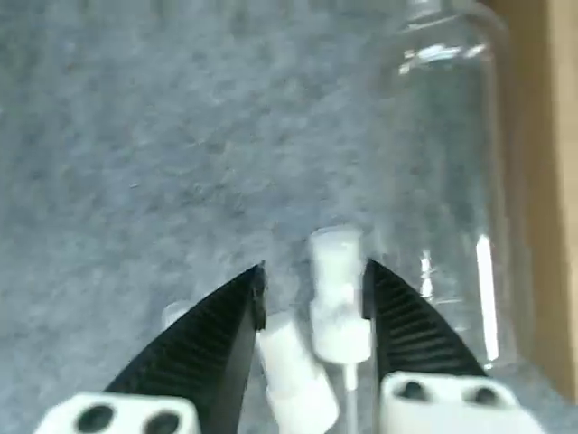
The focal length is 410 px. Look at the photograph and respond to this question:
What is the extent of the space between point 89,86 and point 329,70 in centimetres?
7.6

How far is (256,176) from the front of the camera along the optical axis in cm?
13.6

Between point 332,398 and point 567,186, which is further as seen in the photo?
point 332,398

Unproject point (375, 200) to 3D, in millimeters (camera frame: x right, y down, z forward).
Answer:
(29, -5, 136)

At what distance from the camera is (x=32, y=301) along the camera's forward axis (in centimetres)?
15.1

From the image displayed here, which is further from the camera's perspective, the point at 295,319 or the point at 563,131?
the point at 295,319

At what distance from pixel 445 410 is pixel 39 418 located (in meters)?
0.16

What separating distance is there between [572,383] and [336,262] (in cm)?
7.0

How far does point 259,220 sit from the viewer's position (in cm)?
13.9

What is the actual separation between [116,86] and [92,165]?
0.090ft

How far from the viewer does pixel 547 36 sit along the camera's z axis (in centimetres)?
9.3

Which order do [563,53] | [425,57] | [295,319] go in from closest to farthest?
[563,53], [425,57], [295,319]

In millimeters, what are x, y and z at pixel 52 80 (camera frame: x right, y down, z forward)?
(-75, -43, 131)

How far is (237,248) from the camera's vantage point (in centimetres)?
14.2

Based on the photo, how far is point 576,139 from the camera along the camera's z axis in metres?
0.09

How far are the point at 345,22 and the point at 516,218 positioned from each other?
8.0cm

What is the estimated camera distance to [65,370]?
0.16 metres

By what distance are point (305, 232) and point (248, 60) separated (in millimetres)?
58

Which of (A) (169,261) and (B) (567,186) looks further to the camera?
(A) (169,261)

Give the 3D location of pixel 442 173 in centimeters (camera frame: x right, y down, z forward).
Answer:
(5.0, -1.4, 13.3)

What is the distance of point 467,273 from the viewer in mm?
141

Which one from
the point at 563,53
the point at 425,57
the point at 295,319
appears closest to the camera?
the point at 563,53

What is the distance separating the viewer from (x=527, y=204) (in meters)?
0.12
